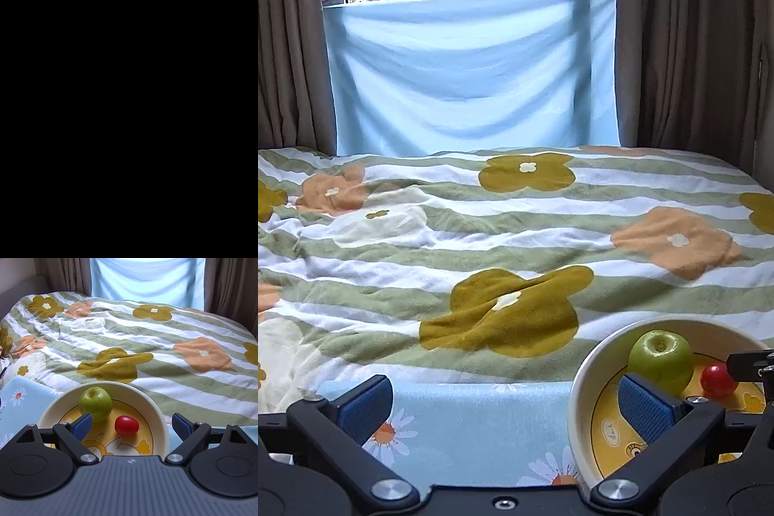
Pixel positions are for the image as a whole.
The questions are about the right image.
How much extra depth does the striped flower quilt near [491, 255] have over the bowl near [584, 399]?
The depth gap between the bowl near [584, 399] and the farther striped flower quilt near [491, 255] is 52 cm.
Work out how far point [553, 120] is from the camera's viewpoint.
The distance between the lens and point [553, 120] is 145 cm.
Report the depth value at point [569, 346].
Point [569, 346] sits 56 cm from the camera.
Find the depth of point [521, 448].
From the lens, point [521, 448] is about 26 cm away.
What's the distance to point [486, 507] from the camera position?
The distance between the lens and point [486, 507] is 6 cm.
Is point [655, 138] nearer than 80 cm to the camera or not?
No.
